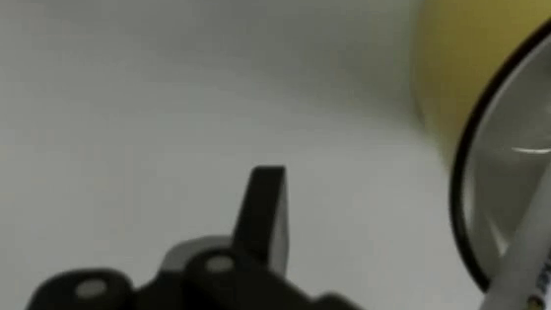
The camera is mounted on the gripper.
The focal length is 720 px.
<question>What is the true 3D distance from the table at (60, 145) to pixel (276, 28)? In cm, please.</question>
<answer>~8.1 centimetres</answer>
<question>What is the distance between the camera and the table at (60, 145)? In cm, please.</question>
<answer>~24.3 centimetres</answer>
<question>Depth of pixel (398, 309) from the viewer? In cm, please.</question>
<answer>~28.0 centimetres</answer>
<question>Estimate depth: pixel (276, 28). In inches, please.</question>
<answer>~8.8 inches</answer>
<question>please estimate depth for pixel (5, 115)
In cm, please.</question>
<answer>~23.7 centimetres</answer>
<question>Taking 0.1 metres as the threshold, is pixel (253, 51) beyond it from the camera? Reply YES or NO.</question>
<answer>YES</answer>
